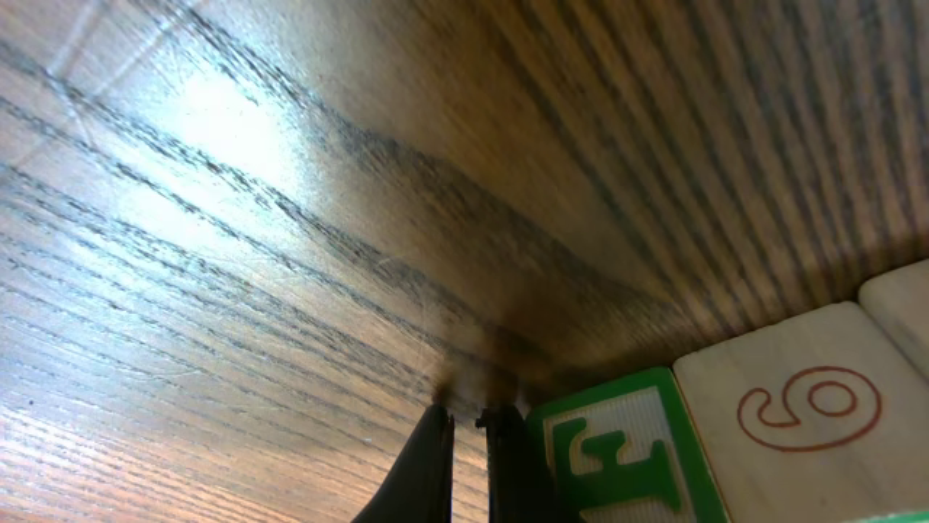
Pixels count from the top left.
Query: Please say whether the green-lettered block at pixel (614, 436) lies to the right of the robot's hand.
Result: yes
Query: Quick one: fingertip distance to the pale yellow block at pixel (833, 467)?
Result: 2.4 inches
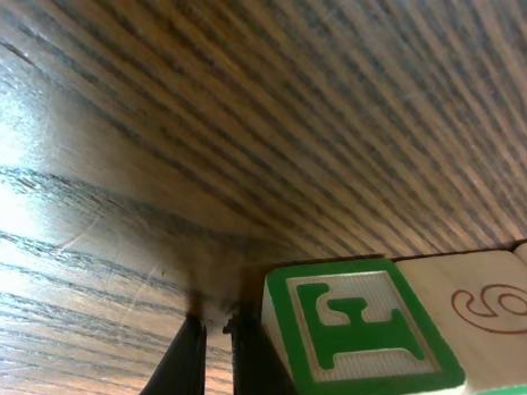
Query: Please say whether the pale yellow block at pixel (513, 346) lies to the right of the robot's hand.
Result: yes
Query: Quick one: fingertip distance to the green-lettered block at pixel (362, 347)?
Result: 1.5 inches
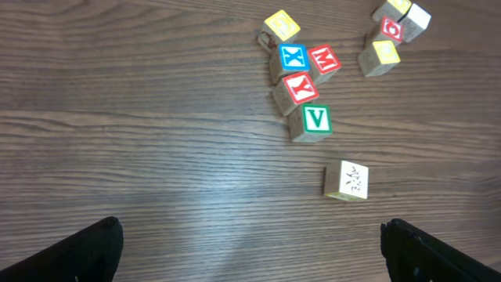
Query: Please say whether the yellow-marked block at pixel (280, 28) lies to the right of the robot's hand.
Result: yes
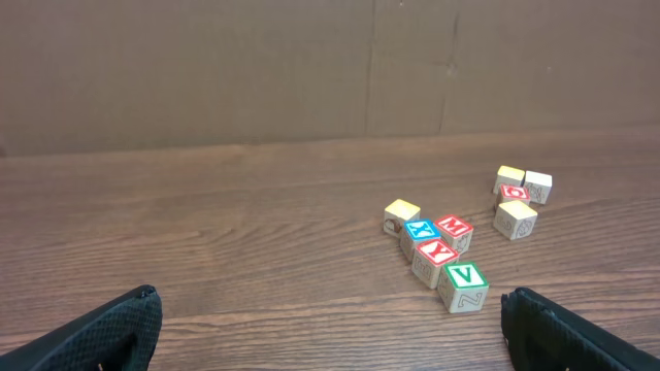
Query: Please say whether the yellow-marked block at pixel (517, 215) lies to the right of the robot's hand.
Result: yes
